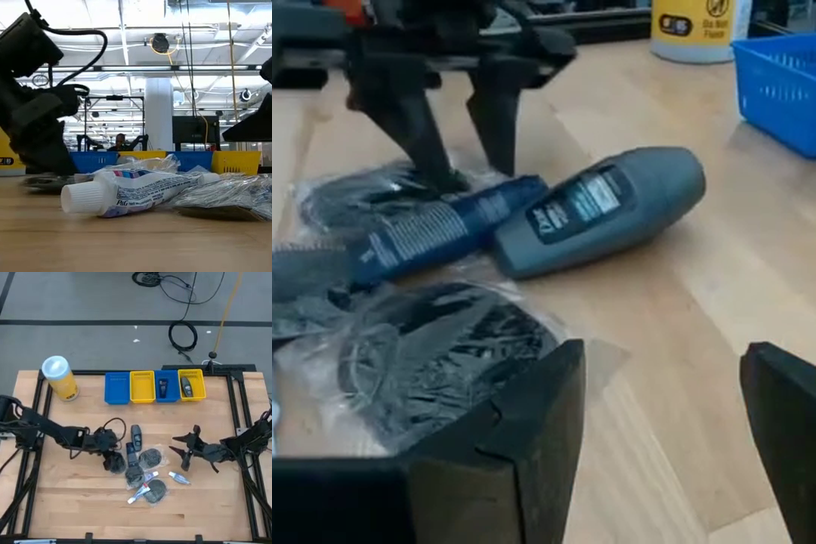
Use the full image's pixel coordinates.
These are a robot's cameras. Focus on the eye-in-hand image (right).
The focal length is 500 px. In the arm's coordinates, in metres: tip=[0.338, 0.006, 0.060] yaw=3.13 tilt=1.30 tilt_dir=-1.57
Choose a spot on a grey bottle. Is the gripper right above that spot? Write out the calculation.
Grey bottle: at (605, 204)
Going straight down, the gripper lands at: (660, 522)
Gap right in the image ~ -0.016 m
Gap up in the image ~ 0.129 m
Image right, in the arm's axes = (cos(yaw), sin(yaw)) = (cos(3.13), sin(3.13)) = (-1.000, 0.012)
Image up, in the arm's axes = (-sin(yaw), cos(yaw)) = (-0.012, -1.000)
Move = gap right * image right + gap up * image up = -0.016 * (-1.000, 0.012) + 0.129 * (-0.012, -1.000) = (0.014, -0.129) m
New position = tip + move = (0.338, 0.006) + (0.014, -0.129) = (0.352, -0.123) m
Length of the move = sqrt(0.014**2 + (-0.129)**2) = 0.130 m
Lined up (within 0.02 m)? 0.130 >= 0.02, so no
